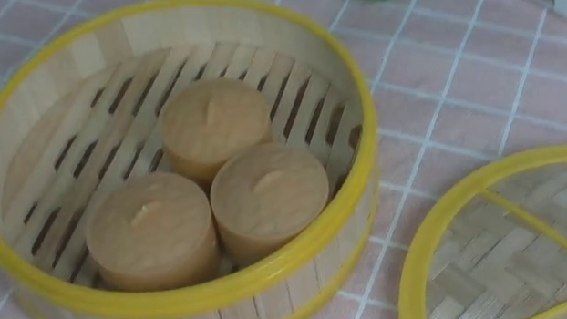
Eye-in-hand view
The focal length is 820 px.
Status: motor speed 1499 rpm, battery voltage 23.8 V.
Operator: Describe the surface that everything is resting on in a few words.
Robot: Pinkish cloth with white grid lines
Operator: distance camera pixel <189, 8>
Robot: ~54.9 centimeters
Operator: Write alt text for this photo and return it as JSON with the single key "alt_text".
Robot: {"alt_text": "Three round tan objects sit in a yellow-rimmed wooden steamer basket, with a woven yellow-rimmed piece beside it."}
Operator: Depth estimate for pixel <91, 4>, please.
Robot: ~66.2 centimeters
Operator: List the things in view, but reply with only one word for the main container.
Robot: Basket
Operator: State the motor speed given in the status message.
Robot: The motor speed is 1499 rpm.
